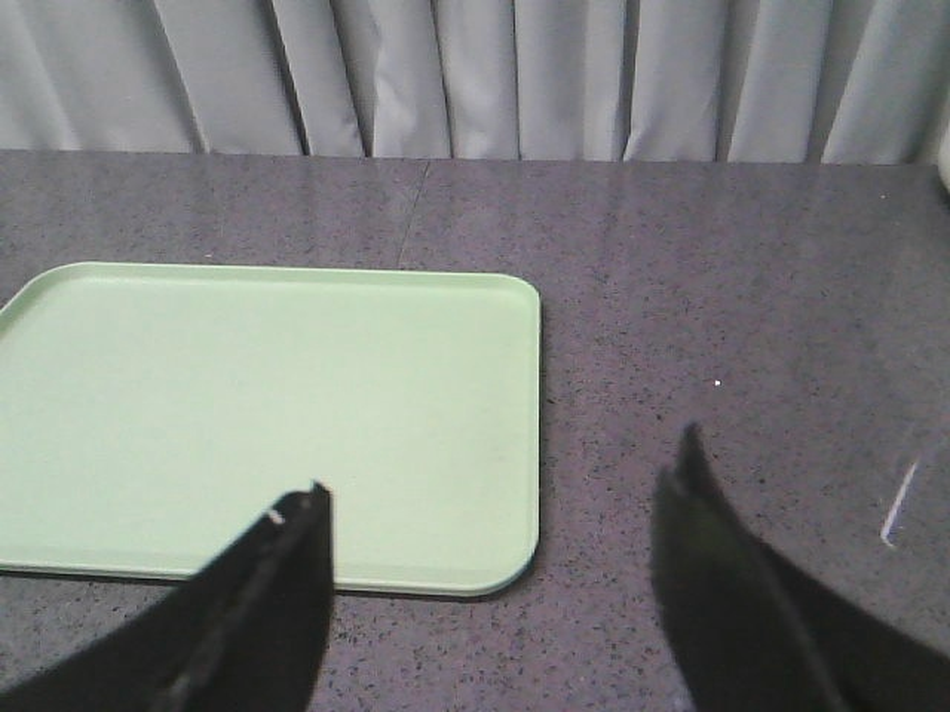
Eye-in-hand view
> Tell me the sideways distance I'd have to cover to line up with the tray @ x=175, y=393.
[A] 18.5 centimeters right
[B] 18.5 centimeters left
[B] 18.5 centimeters left
> Distance the end effector must still advance to draw even with the tray @ x=175, y=393?
[A] 54.9 centimeters
[B] 97.6 centimeters
[C] 30.8 centimeters
[C] 30.8 centimeters
